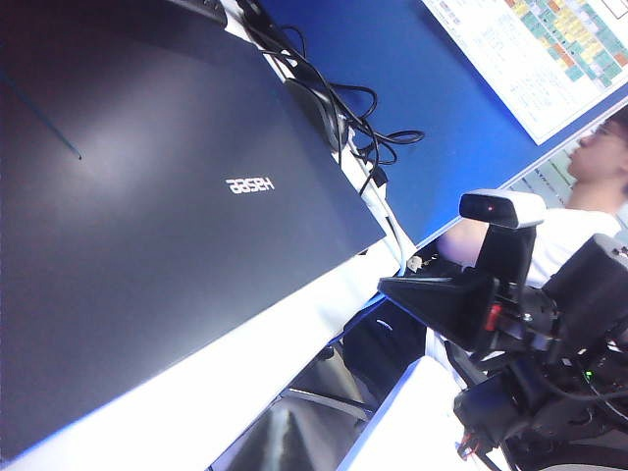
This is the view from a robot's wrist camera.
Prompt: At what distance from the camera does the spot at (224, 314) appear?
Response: 199 millimeters.

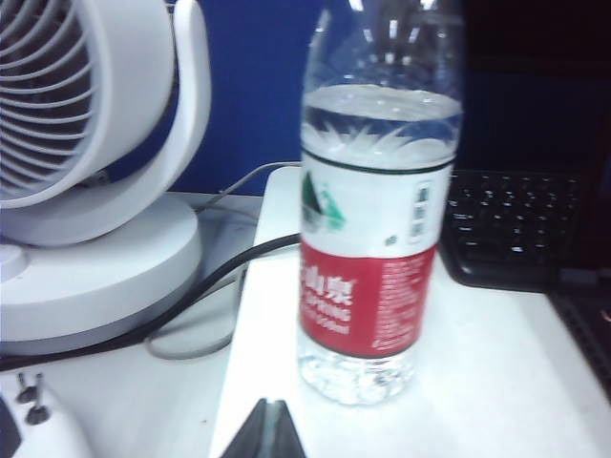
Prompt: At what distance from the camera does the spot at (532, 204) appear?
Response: 372 millimeters.

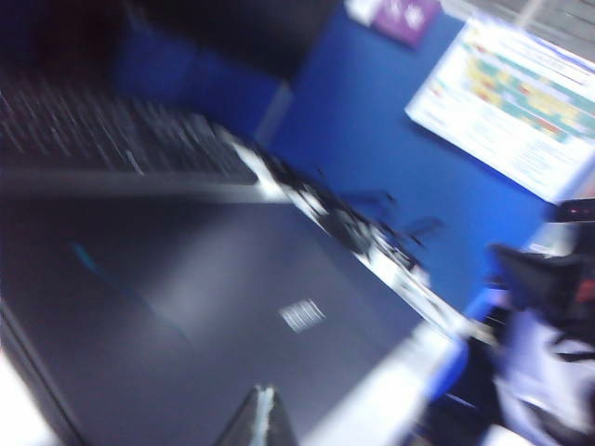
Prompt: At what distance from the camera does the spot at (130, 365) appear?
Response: 215 millimeters.

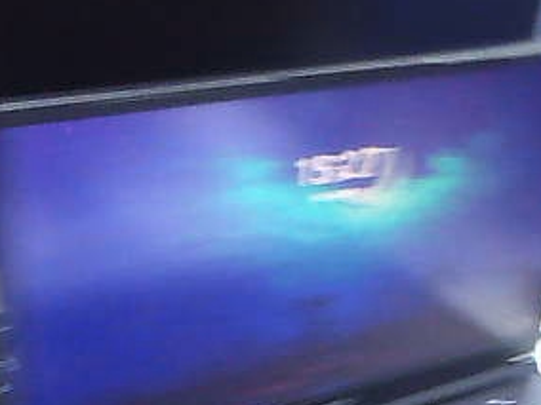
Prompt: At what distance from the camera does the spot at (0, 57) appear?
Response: 461 millimeters.

